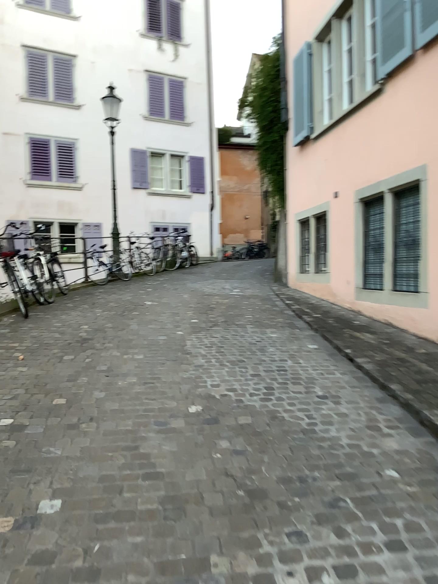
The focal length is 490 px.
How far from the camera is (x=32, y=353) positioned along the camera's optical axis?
4281 mm

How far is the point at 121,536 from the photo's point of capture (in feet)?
6.27

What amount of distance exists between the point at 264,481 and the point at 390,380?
1.66 m

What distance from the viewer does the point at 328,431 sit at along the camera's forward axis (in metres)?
2.85

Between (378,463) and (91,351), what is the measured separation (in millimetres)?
2722

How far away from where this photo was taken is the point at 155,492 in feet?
7.23

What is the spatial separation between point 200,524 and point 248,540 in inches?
8.4

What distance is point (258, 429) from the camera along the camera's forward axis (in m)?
2.87

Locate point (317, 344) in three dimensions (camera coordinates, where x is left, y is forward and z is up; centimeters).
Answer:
(-97, 477, -58)

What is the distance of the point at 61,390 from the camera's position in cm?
342

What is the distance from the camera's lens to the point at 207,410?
123 inches

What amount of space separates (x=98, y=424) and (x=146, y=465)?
0.57 metres

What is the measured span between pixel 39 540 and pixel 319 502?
1.17 m

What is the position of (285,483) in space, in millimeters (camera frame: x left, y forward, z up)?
(-317, 2297, -936)

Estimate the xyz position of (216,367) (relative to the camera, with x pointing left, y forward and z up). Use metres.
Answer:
(0.01, 4.00, -0.67)

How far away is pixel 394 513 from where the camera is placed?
2072mm

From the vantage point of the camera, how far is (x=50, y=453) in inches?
99.6
